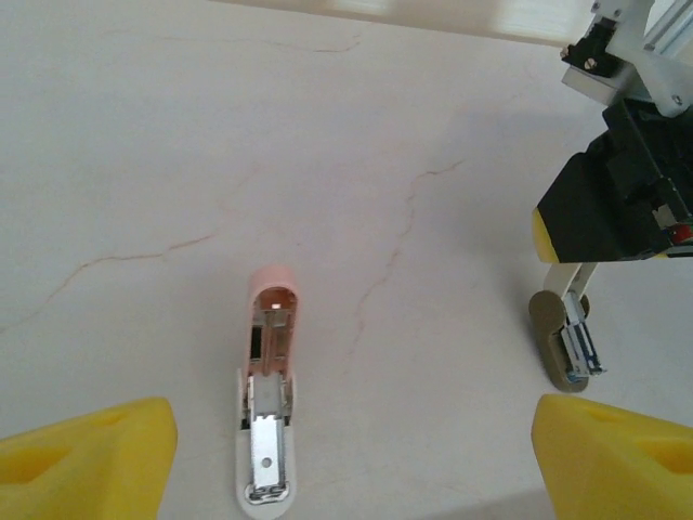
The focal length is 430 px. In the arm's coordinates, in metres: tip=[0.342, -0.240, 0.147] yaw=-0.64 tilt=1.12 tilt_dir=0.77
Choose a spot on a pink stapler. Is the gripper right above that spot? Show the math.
Pink stapler: at (265, 466)
Where the gripper would land: (273, 496)
Gap right in the picture ≈ -0.004 m
Gap up in the picture ≈ 0.012 m
Picture right, in the arm's axes = (cos(yaw), sin(yaw)) = (cos(-0.64), sin(-0.64)) = (0.802, -0.597)
Picture up, in the arm's axes = (-sin(yaw), cos(yaw)) = (0.597, 0.802)
Move = gap right * picture right + gap up * picture up = -0.004 * (0.802, -0.597) + 0.012 * (0.597, 0.802) = (0.004, 0.012) m
Target = tip + move = (0.342, -0.240) + (0.004, 0.012) = (0.346, -0.228) m
Distance to move = sqrt(0.004^2 + 0.012^2) = 0.013 m
Lined up (within 0.02 m)? 0.013 < 0.02, so yes
